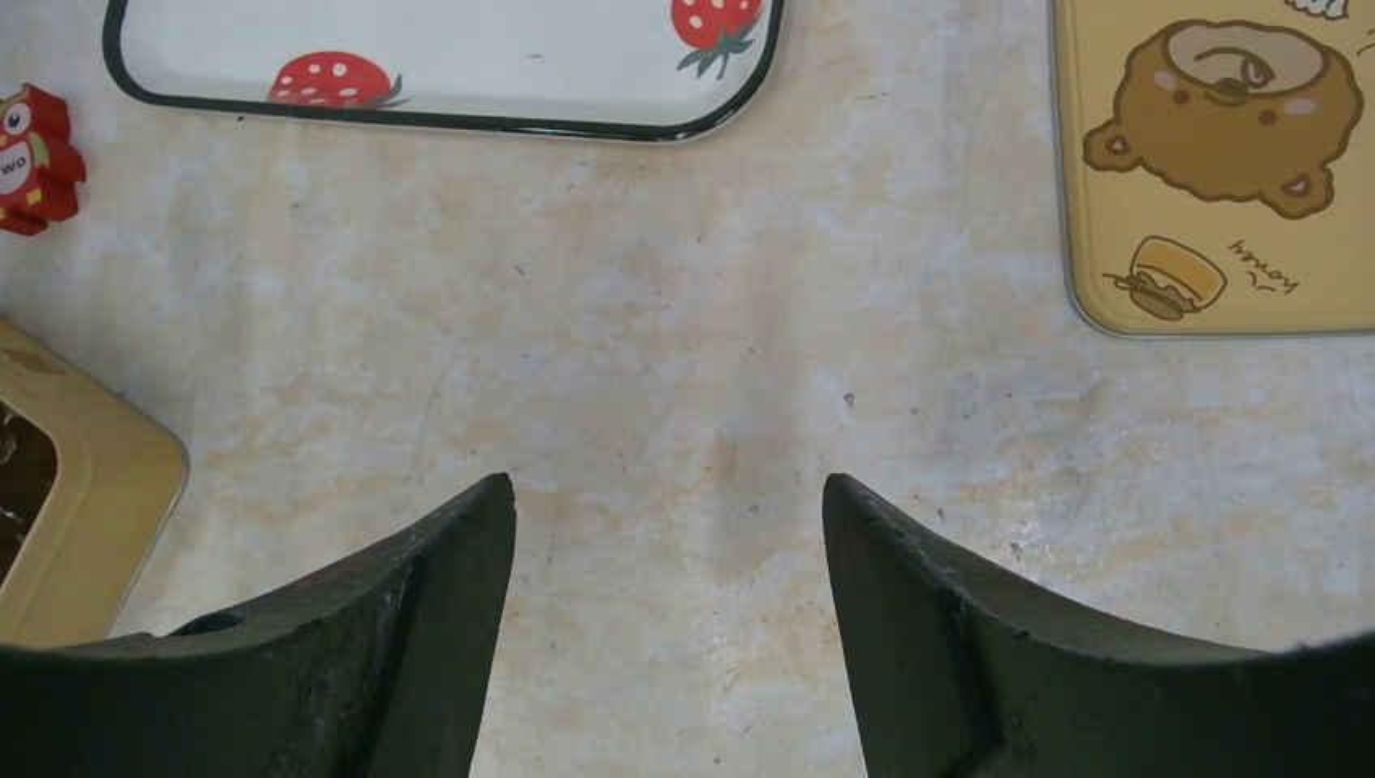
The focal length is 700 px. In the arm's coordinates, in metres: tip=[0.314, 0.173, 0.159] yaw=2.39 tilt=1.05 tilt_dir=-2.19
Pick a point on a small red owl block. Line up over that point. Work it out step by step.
Small red owl block: pixel (41, 161)
Going straight down, the gripper lands at: (755, 502)
Gap right in the picture ≈ -0.367 m
Gap up in the picture ≈ 0.174 m
Picture right, in the arm's axes = (cos(yaw), sin(yaw)) = (cos(2.39), sin(2.39)) = (-0.731, 0.683)
Picture up, in the arm's axes = (-sin(yaw), cos(yaw)) = (-0.683, -0.731)
Move = gap right · picture right + gap up · picture up = -0.367 · (-0.731, 0.683) + 0.174 · (-0.683, -0.731) = (0.149, -0.378) m
Goal = tip + move = (0.314, 0.173) + (0.149, -0.378) = (0.463, -0.205) m
Length of the move = √(0.149² + (-0.378)²) = 0.406 m
Already lined up (within 0.02 m)? 0.406 ≥ 0.02, so no
